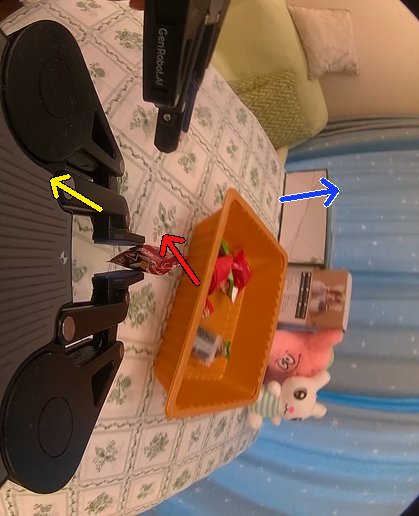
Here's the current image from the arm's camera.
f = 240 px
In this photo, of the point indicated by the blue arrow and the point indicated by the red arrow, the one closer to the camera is the point indicated by the red arrow.
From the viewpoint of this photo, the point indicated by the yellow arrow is 5.0 cm away.
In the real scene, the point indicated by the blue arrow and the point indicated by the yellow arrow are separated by 125.7 cm, point to point.
